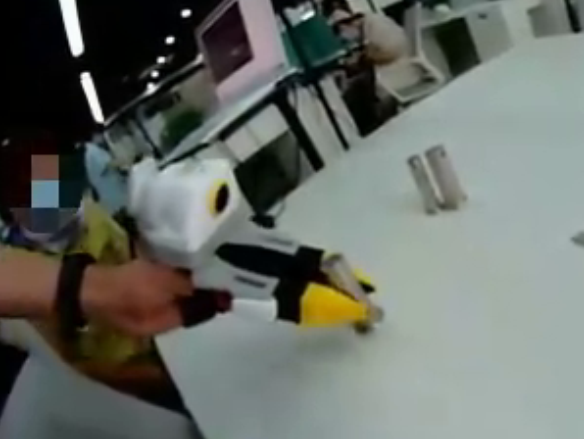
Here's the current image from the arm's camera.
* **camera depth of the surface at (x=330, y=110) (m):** 2.15
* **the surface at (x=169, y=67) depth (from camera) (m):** 5.11
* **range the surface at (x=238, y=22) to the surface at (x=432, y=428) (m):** 0.92
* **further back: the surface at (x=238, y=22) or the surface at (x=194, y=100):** surface at (x=194, y=100)
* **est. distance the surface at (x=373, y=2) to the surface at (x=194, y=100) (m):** 2.52
